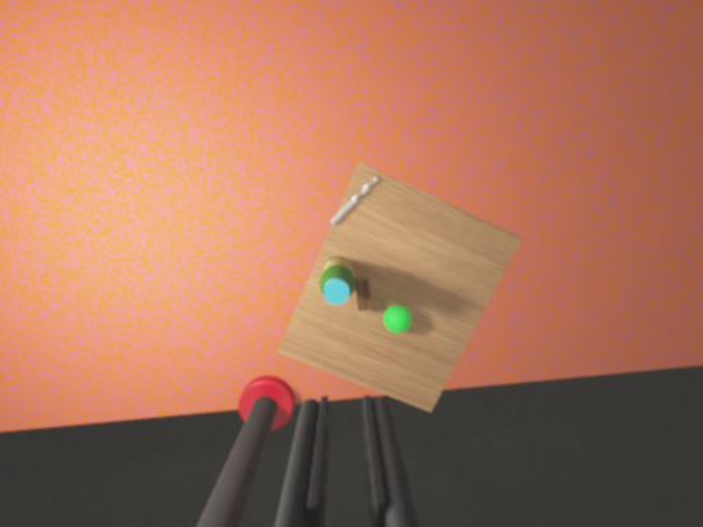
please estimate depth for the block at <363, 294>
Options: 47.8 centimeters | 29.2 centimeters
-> 47.8 centimeters
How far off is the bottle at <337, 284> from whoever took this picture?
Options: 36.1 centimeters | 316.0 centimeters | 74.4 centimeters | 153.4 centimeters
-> 36.1 centimeters
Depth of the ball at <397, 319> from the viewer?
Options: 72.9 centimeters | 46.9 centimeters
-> 46.9 centimeters
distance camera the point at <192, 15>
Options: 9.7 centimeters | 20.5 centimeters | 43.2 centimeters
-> 43.2 centimeters
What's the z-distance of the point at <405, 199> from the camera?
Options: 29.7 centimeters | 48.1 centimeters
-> 48.1 centimeters
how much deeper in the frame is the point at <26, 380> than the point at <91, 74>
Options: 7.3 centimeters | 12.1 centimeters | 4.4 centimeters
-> 7.3 centimeters
